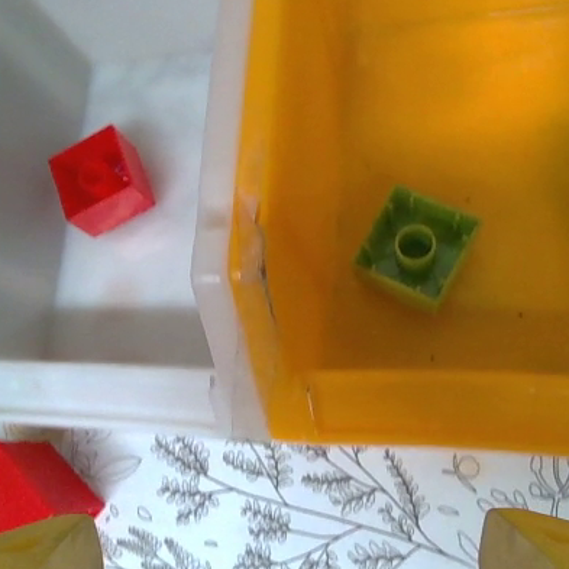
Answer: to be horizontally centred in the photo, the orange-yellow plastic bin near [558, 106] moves left.
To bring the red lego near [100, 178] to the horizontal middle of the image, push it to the right.
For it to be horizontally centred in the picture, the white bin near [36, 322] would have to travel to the right.
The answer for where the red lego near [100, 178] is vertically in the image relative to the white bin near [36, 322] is up.
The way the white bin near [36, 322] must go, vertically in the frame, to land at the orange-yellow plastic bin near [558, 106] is up.
